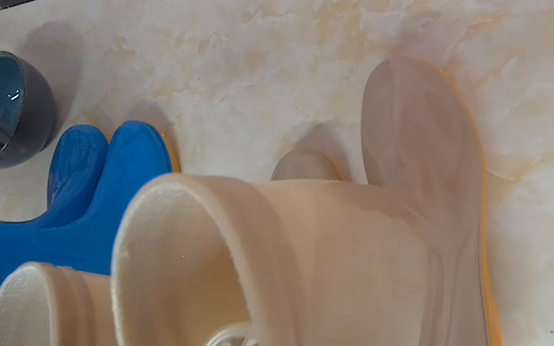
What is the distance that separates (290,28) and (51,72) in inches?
14.40

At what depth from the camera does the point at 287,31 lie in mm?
463

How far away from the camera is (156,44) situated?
0.544 m

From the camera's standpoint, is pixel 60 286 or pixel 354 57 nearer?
pixel 60 286

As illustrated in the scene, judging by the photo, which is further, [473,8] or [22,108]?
[22,108]

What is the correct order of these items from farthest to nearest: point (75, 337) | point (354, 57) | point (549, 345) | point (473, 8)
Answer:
point (354, 57) → point (473, 8) → point (549, 345) → point (75, 337)

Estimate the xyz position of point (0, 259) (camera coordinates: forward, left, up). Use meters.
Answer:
(0.334, 0.199, -0.057)

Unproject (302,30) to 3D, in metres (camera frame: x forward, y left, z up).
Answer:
(0.455, -0.027, 0.140)

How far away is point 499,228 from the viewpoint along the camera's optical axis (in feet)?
1.136

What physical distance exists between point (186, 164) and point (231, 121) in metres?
0.069

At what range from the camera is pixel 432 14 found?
39.5cm

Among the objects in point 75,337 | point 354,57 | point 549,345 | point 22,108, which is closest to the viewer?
point 75,337

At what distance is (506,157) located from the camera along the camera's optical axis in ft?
1.151

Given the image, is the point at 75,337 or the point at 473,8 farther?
the point at 473,8

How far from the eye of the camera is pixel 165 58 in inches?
21.07

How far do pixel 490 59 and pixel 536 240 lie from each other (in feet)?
0.471

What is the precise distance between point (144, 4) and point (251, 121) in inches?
8.95

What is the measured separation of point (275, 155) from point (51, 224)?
0.223m

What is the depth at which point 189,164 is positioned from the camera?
49.4 centimetres

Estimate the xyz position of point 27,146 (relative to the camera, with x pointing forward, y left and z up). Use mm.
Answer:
(563, 307, 32)

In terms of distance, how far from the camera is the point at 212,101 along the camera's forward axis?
49.3 centimetres

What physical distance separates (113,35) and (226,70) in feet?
0.628

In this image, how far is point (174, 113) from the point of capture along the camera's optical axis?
1.691 ft
